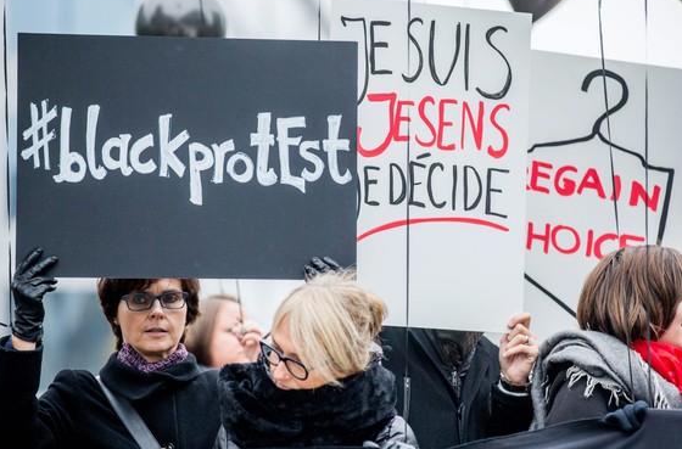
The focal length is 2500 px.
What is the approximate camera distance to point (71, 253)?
567 cm

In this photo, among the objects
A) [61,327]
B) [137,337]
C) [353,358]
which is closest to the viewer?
[353,358]

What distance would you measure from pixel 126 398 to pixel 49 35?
38.0 inches

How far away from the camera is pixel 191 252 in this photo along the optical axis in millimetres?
5727

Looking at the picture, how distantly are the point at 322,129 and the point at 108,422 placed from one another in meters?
0.95

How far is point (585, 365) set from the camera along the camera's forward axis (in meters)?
5.43

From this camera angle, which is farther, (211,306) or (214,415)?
(211,306)

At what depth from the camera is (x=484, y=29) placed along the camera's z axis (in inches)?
243

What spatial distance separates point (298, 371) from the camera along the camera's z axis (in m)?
5.30

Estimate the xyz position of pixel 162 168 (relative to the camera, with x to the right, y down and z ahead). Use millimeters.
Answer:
(-411, -129, 5775)

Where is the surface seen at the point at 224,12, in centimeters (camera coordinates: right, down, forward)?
(-34, -62, 730)

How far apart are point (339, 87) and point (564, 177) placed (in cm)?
97

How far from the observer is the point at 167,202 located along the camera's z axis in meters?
5.76

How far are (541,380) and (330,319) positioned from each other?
2.20 ft

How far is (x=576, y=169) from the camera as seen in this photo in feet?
21.5

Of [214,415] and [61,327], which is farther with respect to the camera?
[61,327]

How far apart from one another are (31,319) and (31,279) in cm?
9

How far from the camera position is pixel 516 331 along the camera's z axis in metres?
6.06

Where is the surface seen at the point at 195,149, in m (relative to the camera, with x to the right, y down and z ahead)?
(-0.34, -0.17, 5.79)

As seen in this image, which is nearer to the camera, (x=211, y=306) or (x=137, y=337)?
(x=137, y=337)

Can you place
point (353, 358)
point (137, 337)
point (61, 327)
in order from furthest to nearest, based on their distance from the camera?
1. point (61, 327)
2. point (137, 337)
3. point (353, 358)

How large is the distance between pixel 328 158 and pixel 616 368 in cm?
84

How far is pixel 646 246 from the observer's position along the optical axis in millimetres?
5799
